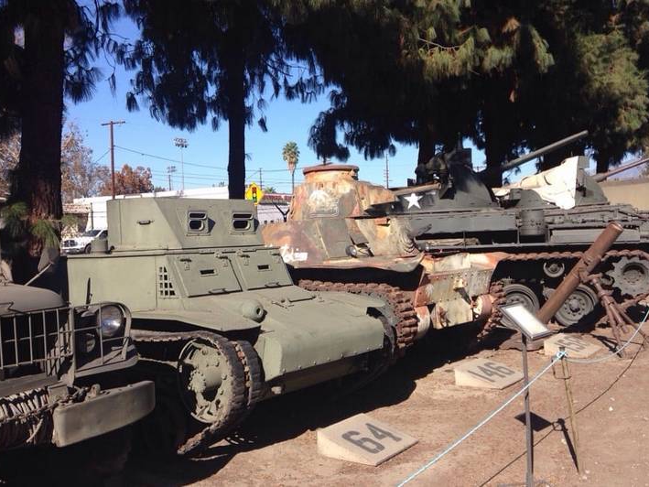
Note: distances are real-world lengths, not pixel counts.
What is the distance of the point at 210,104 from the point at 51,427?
9.41 m

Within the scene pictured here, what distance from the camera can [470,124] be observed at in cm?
1782

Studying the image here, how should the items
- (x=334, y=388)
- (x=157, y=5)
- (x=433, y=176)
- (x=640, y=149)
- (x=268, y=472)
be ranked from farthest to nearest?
(x=640, y=149)
(x=433, y=176)
(x=157, y=5)
(x=334, y=388)
(x=268, y=472)

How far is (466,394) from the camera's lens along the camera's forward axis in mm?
7477

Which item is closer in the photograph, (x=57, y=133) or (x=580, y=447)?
(x=580, y=447)

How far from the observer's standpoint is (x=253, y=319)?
18.2 ft

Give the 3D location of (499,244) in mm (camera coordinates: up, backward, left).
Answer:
(-21, -10450, -2659)

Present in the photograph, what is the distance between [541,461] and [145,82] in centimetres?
943

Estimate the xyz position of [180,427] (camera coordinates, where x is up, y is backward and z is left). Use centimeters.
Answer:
(-143, -538, 112)

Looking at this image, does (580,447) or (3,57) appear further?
(3,57)

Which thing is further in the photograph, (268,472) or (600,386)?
(600,386)

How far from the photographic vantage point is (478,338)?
31.3ft

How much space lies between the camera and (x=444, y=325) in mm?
8337

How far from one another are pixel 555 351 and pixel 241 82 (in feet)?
21.8

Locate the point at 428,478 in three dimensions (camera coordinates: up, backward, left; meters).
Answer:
(-1.71, -5.00, -0.76)

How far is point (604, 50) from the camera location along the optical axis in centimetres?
1570

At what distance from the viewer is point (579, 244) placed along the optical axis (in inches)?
409

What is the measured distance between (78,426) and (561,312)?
9053 millimetres

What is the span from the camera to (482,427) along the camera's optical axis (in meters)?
6.18

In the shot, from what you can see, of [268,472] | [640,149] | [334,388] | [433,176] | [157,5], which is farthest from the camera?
[640,149]

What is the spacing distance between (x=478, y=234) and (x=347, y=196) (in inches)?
97.3

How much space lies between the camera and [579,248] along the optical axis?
1051 centimetres

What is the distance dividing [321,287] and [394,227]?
1629 mm
